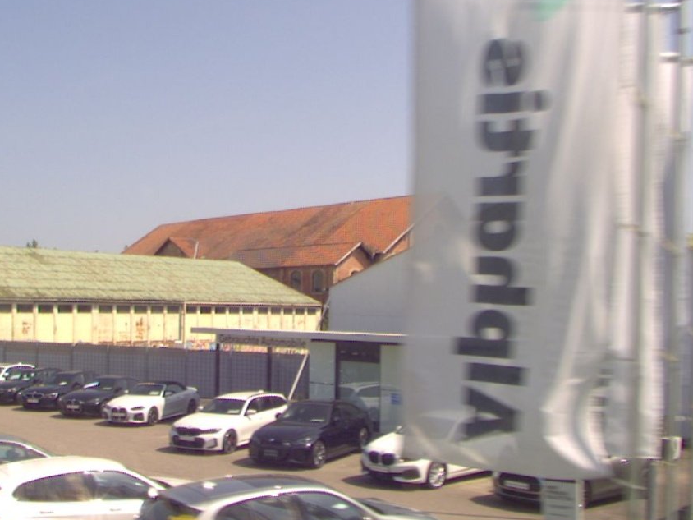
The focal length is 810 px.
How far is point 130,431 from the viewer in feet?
84.8

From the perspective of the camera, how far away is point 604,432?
697 centimetres

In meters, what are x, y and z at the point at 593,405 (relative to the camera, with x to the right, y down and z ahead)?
(1.67, 0.98, 5.79)

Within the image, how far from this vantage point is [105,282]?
53.4 metres

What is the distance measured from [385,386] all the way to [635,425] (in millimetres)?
17844

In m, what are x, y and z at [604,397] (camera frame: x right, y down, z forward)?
(2.09, 1.10, 6.91)

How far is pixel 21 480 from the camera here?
10.1 meters

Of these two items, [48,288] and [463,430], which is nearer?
[463,430]

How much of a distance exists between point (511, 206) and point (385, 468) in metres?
12.6

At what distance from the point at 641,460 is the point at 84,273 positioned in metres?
52.4

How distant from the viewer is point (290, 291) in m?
67.1

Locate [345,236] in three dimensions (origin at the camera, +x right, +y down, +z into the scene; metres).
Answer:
(-0.32, -2.09, 77.28)

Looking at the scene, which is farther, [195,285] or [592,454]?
[195,285]

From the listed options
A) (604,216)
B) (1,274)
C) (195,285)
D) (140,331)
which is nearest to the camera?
(604,216)

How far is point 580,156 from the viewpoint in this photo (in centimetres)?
569

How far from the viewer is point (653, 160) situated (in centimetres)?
707

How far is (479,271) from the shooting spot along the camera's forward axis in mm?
5871

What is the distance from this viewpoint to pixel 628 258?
6.99m

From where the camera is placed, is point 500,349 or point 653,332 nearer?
point 500,349

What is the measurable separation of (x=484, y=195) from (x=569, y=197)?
1.78 feet

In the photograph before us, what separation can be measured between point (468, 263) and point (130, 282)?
51.9m

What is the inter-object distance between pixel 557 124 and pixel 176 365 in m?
34.5

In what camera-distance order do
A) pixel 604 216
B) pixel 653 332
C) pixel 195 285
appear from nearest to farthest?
pixel 604 216 → pixel 653 332 → pixel 195 285
